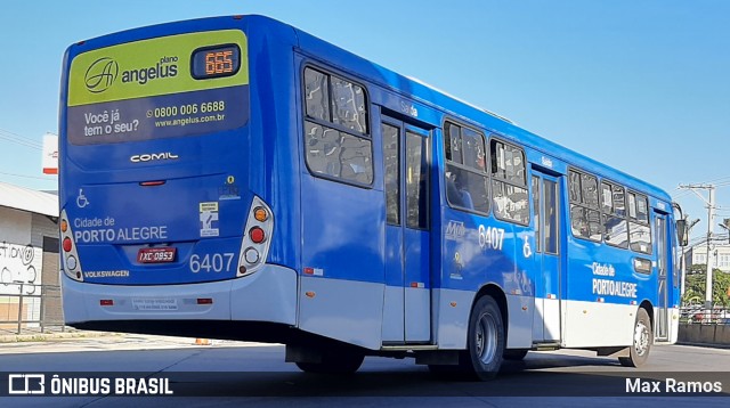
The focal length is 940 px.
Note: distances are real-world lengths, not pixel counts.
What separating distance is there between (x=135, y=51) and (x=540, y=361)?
1183cm

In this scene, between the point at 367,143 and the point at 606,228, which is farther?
the point at 606,228

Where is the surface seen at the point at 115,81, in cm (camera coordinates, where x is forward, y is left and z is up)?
(950, 251, 124)

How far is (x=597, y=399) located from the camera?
1061cm

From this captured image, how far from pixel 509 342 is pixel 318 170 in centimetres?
482

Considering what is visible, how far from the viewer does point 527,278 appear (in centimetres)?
1333

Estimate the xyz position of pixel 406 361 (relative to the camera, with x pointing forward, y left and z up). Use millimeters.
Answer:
(17547, -775, -2943)

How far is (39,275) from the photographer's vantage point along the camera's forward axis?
1133 inches

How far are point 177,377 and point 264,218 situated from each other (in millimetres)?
4740

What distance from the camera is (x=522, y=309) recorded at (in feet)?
43.2

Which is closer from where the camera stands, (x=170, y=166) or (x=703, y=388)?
(x=170, y=166)

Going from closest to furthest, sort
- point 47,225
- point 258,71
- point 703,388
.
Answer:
point 258,71 → point 703,388 → point 47,225

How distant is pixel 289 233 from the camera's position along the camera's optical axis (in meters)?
8.65

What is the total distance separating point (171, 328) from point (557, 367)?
30.5 ft

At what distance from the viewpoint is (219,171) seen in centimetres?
884

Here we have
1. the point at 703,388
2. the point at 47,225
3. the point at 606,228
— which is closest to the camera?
the point at 703,388

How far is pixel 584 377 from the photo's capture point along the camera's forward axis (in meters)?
14.1

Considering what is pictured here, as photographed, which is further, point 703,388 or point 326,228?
point 703,388

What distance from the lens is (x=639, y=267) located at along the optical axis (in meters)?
17.7

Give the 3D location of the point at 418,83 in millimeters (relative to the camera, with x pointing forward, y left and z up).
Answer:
(11297, -636, 1443)

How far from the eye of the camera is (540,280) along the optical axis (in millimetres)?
13750

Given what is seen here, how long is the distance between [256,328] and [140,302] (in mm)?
1133

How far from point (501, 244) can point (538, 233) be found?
1.50 m
